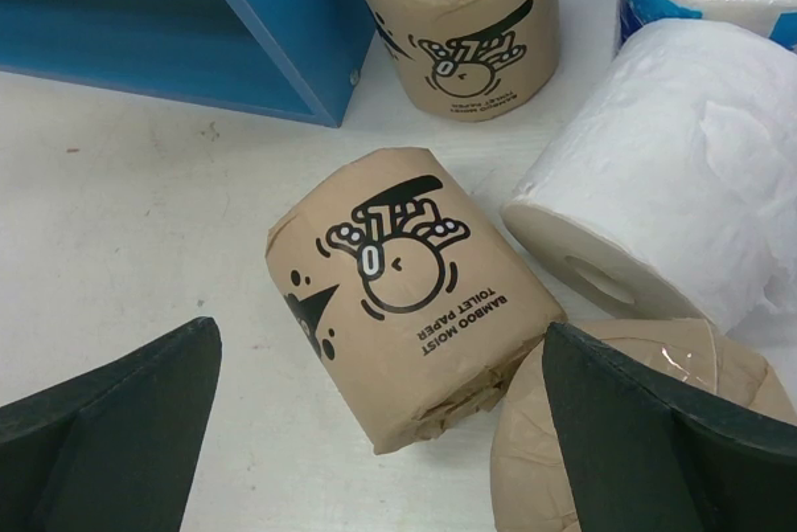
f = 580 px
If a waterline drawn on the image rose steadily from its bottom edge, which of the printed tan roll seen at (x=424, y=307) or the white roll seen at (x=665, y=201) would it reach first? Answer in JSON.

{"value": "the printed tan roll"}

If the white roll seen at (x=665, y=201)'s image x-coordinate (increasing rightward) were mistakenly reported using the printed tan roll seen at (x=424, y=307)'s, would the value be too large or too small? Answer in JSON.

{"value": "too small"}

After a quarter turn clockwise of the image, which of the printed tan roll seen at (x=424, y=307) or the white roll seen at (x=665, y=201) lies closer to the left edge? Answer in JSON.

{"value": "the printed tan roll"}

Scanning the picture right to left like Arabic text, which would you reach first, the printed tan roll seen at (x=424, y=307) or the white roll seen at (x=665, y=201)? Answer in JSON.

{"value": "the white roll"}

